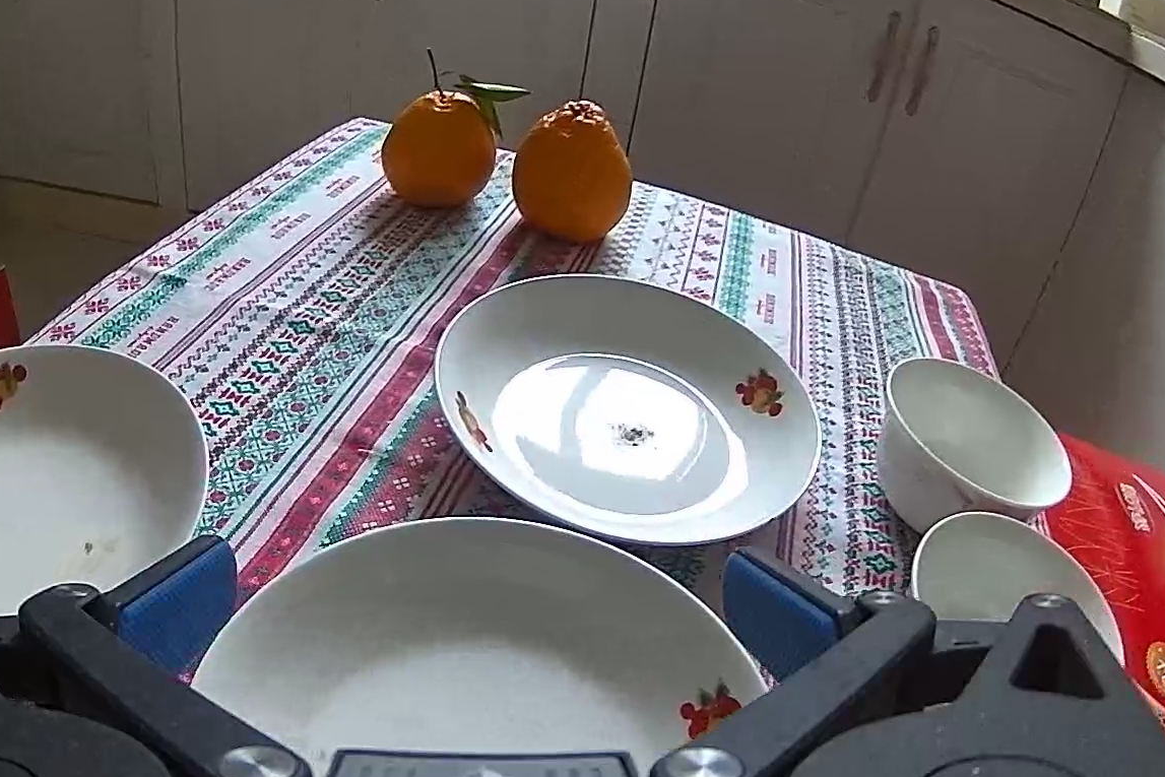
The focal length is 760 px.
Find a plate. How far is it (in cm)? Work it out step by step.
Location: (629, 411)
Edge pixels: (436, 357), (817, 464)
Size in pixels = sqrt((817 - 436)^2 + (464 - 357)^2) = 396 px
True size: about 18.0 cm
Depth = focal length * true size / size in pixels = 760 * 18.0 / 396 = 34.5 cm
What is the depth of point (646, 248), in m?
0.517
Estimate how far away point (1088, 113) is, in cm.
83.2
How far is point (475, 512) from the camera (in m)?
0.311
